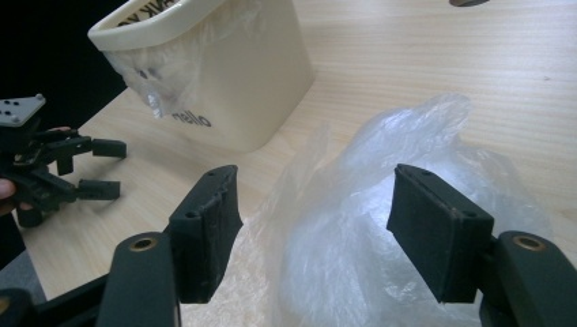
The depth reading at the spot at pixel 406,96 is 278 millimetres.
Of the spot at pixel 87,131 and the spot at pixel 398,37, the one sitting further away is the spot at pixel 87,131.
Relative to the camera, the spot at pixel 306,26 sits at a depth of 459 millimetres.
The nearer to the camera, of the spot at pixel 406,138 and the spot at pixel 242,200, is the spot at pixel 406,138.
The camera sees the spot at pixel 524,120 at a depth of 216 millimetres.
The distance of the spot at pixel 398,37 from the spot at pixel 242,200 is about 261 millimetres.
